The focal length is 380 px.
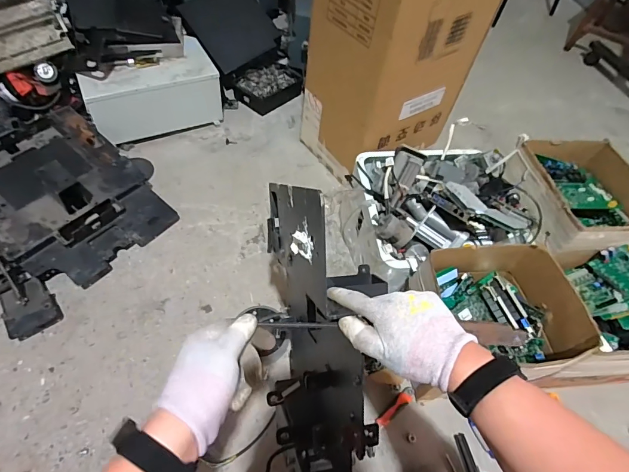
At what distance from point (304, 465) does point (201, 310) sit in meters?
0.516

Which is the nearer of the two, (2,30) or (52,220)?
(52,220)

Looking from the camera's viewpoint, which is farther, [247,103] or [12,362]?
[247,103]

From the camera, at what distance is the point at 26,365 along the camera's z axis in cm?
84.4

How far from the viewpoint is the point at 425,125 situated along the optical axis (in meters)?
1.207

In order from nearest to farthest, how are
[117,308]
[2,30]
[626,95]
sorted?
[117,308], [2,30], [626,95]

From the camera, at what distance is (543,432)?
1.027 feet

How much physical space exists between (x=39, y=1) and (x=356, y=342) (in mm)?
1526

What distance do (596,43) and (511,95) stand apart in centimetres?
49.3

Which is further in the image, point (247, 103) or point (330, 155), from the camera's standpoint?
point (247, 103)

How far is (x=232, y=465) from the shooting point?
75.8 cm

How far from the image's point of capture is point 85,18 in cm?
124.2

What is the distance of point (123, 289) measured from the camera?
1005mm

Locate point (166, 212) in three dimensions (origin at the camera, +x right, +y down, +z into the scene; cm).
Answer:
(-44.6, -7.0, 111.7)

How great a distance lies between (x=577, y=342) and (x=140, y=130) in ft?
4.319

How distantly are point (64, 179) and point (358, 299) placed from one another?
34.98 inches

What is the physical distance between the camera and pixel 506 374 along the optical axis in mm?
357

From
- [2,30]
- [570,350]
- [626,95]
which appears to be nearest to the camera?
[570,350]

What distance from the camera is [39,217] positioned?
3.219 feet

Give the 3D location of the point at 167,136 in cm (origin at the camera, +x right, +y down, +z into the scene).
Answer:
(-53.0, -35.3, 134.1)

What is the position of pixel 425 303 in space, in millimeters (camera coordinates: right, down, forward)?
(117, 73, 409)

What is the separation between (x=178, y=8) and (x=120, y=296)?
47.04 inches

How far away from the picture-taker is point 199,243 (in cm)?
110.3
